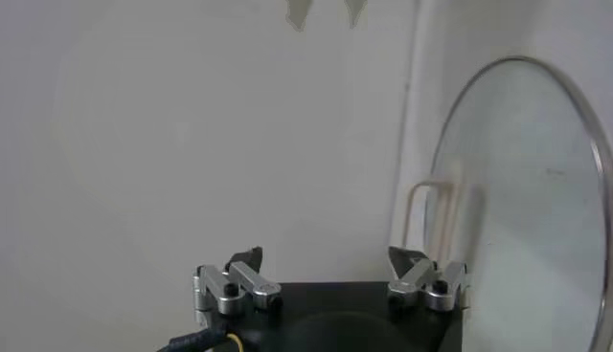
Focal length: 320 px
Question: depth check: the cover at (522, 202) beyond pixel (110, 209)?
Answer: no

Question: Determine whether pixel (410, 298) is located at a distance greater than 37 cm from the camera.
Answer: no

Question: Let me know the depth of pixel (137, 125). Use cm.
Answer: 69.6 cm

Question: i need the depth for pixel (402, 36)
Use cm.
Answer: 60.4 cm

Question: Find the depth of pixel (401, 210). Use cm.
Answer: 60.3 cm

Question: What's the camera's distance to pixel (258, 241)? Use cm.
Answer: 73.3 cm

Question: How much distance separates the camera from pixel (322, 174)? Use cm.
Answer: 68.1 cm

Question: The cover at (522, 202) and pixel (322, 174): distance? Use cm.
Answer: 47.1 cm

